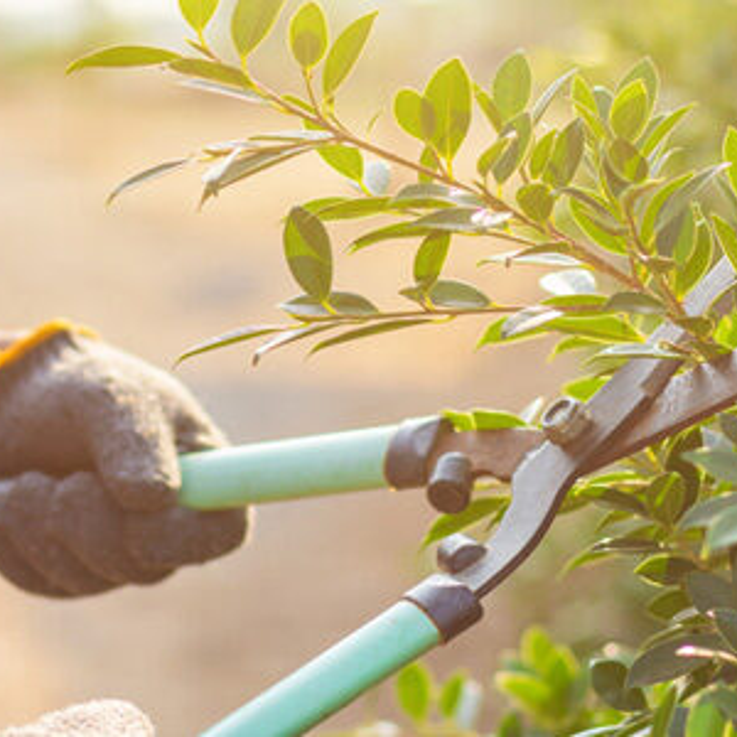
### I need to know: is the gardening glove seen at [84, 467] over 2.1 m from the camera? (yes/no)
No.

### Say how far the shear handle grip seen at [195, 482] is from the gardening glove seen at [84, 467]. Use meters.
0.10 m.

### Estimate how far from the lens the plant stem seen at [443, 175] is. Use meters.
1.02 m.

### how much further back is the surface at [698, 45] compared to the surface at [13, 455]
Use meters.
0.56 m.

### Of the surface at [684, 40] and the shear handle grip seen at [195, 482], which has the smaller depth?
The shear handle grip seen at [195, 482].

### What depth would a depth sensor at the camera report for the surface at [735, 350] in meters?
0.99 m.

